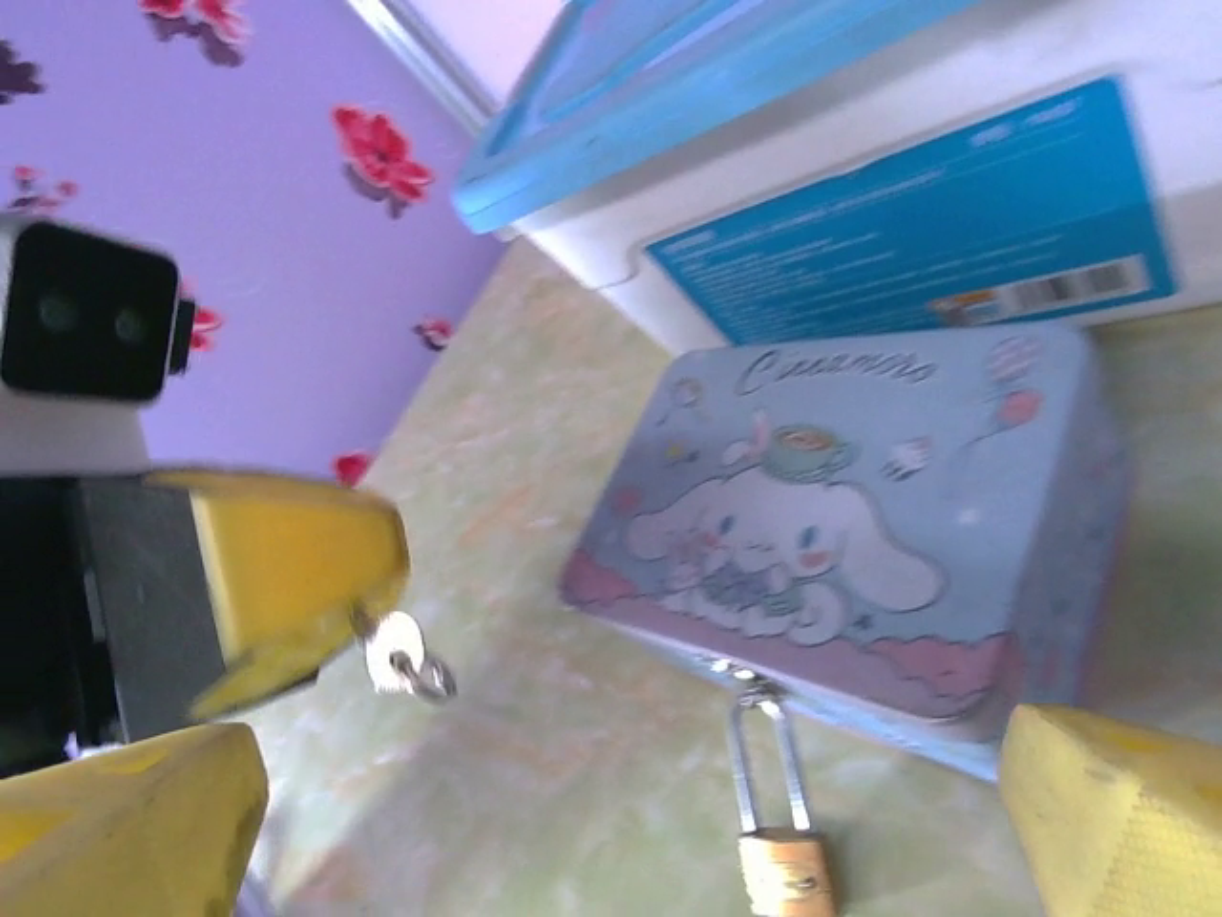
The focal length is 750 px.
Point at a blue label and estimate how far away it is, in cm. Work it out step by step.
Location: (898, 222)
Edge pixels: (702, 311), (1148, 183)
Size in the image = sqrt((1148 - 702)^2 + (311 - 183)^2) = 464 px
True size ≈ 17.7 cm
Depth = focal length * true size / size in the image = 750 * 17.7 / 464 = 28.6 cm
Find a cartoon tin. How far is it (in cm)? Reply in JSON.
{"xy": [860, 543], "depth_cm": 22.8}
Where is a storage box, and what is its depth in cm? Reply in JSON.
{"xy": [766, 165], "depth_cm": 26.5}
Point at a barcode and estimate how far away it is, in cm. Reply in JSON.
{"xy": [1060, 289], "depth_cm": 27.9}
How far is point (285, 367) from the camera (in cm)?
72.1
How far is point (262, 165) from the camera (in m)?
0.699
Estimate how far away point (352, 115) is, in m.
0.752
